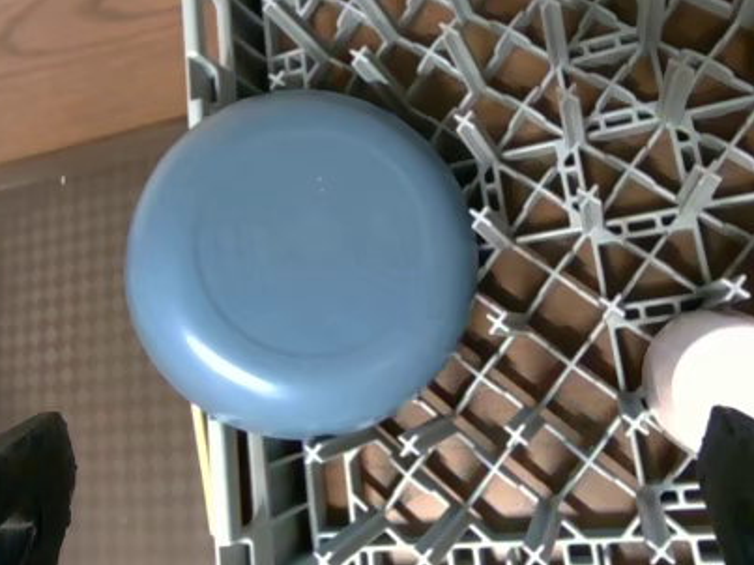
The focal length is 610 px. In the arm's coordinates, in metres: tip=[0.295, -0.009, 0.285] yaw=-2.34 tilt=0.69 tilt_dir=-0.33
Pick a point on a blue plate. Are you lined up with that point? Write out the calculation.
Blue plate: pixel (304, 246)
Going straight down, the gripper lands at: (555, 384)
Gap right in the image ≈ -0.110 m
Gap up in the image ≈ 0.070 m
Image right, in the arm's axes = (cos(yaw), sin(yaw)) = (cos(-2.34), sin(-2.34)) = (-0.696, -0.718)
Image up, in the arm's axes = (-sin(yaw), cos(yaw)) = (0.718, -0.696)
Move = gap right × image right + gap up × image up = -0.110 × (-0.696, -0.718) + 0.070 × (0.718, -0.696) = (0.127, 0.030) m
Goal = tip + move = (0.295, -0.009) + (0.127, 0.030) = (0.422, 0.021) m
Length of the move = √(0.127² + 0.030²) = 0.130 m
Lined up (within 0.02 m)? 0.130 ≥ 0.02, so no
